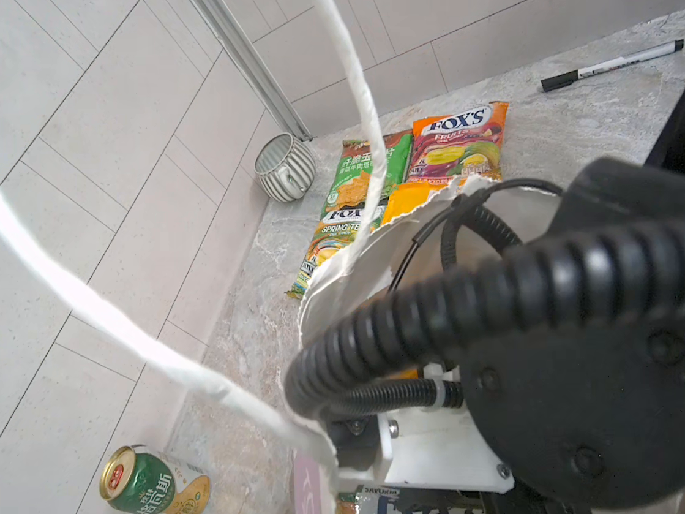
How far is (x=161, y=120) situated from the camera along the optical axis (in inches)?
26.16

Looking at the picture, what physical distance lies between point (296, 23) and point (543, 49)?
15.97 inches

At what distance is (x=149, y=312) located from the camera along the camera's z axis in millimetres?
608

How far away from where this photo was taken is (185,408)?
60.0 cm

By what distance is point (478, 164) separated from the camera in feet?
1.729

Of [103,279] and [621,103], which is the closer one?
[621,103]

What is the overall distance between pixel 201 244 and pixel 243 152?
201 millimetres

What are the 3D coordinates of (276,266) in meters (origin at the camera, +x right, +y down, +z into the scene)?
(-0.110, 0.019, 0.672)

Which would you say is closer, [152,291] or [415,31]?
[152,291]

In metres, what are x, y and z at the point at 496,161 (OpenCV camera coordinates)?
(0.188, -0.106, 0.527)

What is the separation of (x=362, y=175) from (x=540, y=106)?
9.93 inches

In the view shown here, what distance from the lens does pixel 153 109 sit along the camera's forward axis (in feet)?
2.156

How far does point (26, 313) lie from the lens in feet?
1.582

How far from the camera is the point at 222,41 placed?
2.579ft

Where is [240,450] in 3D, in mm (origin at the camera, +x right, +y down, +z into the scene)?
(-131, 232, 497)

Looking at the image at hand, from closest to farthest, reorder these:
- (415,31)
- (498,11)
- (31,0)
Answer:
(31,0), (498,11), (415,31)

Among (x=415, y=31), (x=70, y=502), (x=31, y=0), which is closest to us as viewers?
(x=70, y=502)

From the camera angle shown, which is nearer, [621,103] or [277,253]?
[621,103]

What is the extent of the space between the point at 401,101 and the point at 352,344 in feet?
2.468

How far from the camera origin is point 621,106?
0.497 m

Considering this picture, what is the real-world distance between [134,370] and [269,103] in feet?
1.816

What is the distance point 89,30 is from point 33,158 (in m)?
0.194

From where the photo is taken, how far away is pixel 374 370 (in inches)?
2.38
